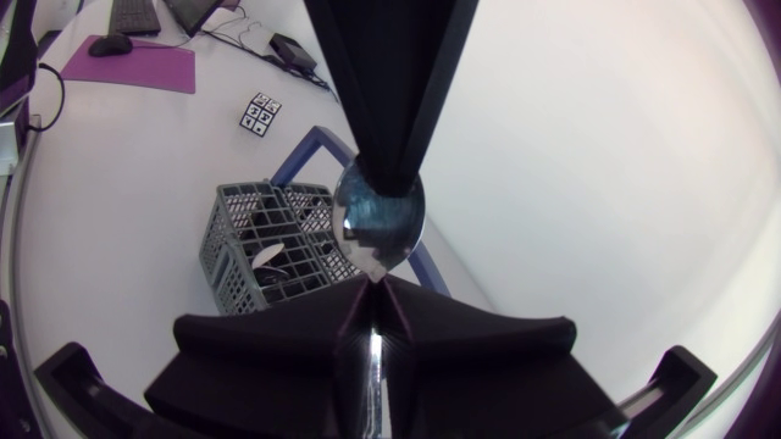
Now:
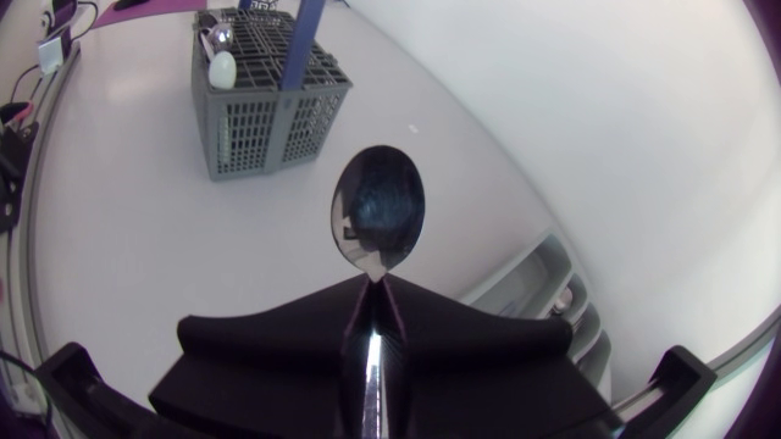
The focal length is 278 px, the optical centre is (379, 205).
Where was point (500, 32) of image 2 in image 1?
[499, 179]
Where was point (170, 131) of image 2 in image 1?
hidden
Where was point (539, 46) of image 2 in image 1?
[533, 200]
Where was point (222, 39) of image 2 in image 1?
hidden
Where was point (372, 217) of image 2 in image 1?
moved
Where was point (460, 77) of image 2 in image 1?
[449, 215]
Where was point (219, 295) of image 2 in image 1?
out of view
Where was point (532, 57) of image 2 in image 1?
[524, 210]
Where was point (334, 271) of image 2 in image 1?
out of view
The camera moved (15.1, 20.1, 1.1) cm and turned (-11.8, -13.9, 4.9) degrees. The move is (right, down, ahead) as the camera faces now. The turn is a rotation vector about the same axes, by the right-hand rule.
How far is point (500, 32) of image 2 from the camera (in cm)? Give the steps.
In image 1: (499, 179)
Lens distortion: too large to triangulate
Estimated depth ≈ 54.5 cm
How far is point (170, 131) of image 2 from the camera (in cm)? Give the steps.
In image 1: hidden, so can't triangulate
Estimated depth ≈ 27.3 cm
